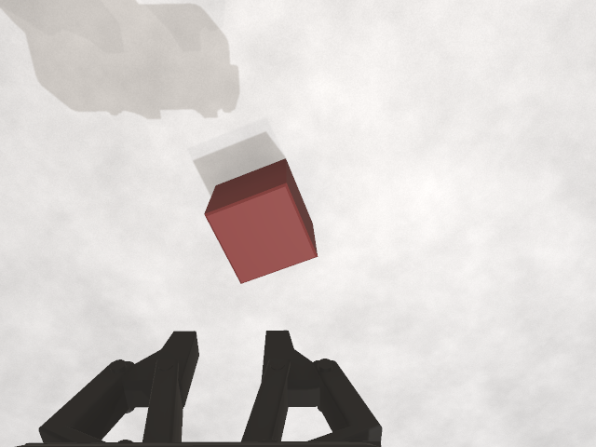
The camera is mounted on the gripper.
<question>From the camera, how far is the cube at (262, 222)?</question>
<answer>0.255 m</answer>
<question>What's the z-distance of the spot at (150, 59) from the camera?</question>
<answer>0.264 m</answer>
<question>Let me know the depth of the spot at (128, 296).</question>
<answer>0.333 m</answer>
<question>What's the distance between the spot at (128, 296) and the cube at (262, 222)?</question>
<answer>0.144 m</answer>
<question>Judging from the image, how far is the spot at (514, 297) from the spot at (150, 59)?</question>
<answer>0.312 m</answer>
